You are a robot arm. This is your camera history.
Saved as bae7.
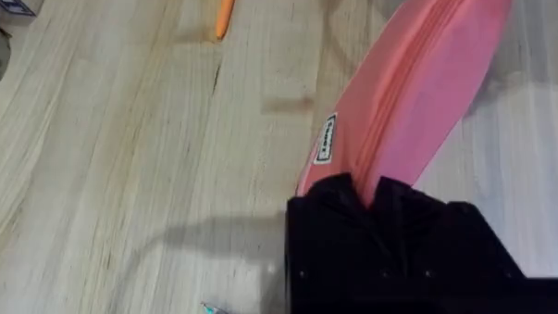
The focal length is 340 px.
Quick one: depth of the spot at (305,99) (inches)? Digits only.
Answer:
11.7
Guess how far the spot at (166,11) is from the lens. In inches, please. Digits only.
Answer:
12.8
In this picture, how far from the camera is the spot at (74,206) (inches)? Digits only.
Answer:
10.7
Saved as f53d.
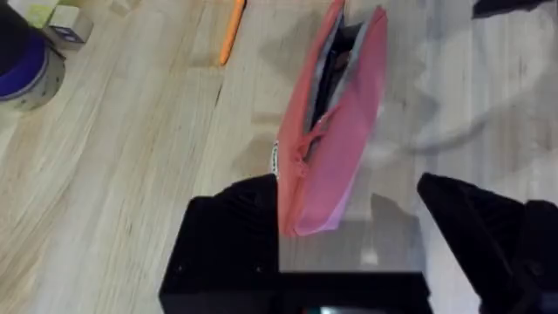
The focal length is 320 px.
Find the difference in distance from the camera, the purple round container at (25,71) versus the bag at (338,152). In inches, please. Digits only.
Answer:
2.9
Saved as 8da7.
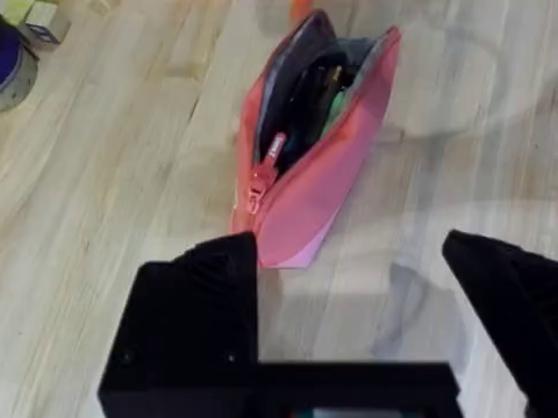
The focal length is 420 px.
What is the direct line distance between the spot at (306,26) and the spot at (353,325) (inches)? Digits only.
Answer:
10.1
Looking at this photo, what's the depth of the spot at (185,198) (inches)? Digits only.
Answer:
16.2
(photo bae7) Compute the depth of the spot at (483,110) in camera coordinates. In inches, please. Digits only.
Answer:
11.6
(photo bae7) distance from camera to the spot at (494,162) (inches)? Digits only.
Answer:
11.1
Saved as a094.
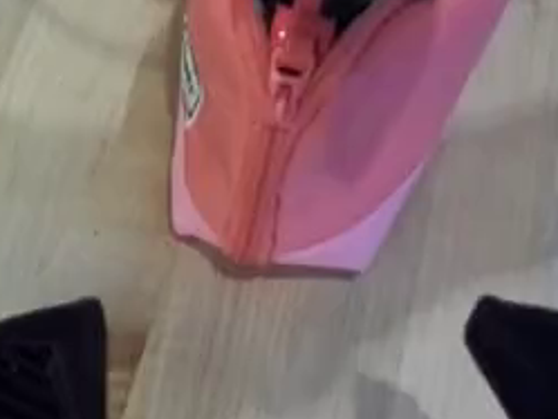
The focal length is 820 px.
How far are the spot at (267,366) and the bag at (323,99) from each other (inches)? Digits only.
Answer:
4.1
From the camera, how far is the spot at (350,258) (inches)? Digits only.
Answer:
12.2
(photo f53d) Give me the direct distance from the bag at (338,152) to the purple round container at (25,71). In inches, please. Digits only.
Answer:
13.6
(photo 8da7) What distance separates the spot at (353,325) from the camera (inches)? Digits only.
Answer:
14.5
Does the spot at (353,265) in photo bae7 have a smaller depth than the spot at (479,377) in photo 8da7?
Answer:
yep
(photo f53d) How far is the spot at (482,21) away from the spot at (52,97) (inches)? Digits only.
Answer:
20.5
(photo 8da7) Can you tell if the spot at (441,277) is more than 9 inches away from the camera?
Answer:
yep
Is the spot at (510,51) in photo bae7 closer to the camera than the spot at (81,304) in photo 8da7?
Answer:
yep
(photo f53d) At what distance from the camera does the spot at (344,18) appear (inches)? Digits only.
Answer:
15.3
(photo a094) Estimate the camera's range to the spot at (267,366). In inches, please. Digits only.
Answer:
11.8
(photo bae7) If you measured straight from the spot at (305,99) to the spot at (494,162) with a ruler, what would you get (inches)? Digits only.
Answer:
6.6
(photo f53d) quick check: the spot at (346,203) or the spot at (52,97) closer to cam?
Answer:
spot at (346,203)
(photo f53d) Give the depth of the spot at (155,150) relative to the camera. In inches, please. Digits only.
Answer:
13.9
